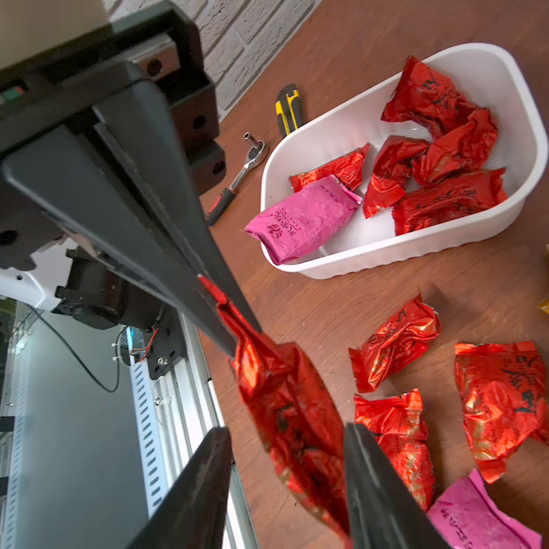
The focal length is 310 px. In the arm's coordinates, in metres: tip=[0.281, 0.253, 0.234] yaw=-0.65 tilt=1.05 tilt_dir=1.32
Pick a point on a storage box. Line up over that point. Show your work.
Storage box: at (533, 143)
Spot straight below the gripper: (292, 446)
Error right in the picture: about 0.119 m
Error up in the picture: about 0.201 m
Picture right, in the arm's axes = (cos(yaw), sin(yaw)) = (cos(-0.65), sin(-0.65)) = (0.796, -0.605)
Picture up, in the arm's axes = (-sin(yaw), cos(yaw)) = (0.605, 0.796)
Move = error right * picture right + error up * picture up = 0.119 * (0.796, -0.605) + 0.201 * (0.605, 0.796) = (0.216, 0.088) m
Goal = tip + move = (0.281, 0.253) + (0.216, 0.088) = (0.497, 0.341) m
Distance to move = sqrt(0.216^2 + 0.088^2) = 0.233 m
Already lined up (within 0.02 m)? 0.233 >= 0.02, so no
